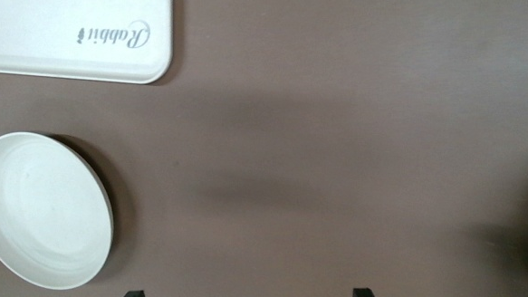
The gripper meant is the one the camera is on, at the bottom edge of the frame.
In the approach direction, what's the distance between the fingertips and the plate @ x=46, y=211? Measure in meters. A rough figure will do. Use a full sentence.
The axial distance from the jaws to the plate @ x=46, y=211 is 0.27m.
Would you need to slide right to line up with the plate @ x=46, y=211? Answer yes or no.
No.
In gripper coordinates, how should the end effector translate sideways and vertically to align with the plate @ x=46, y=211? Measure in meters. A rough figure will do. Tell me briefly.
Shift 0.27m to the left and 0.03m down.
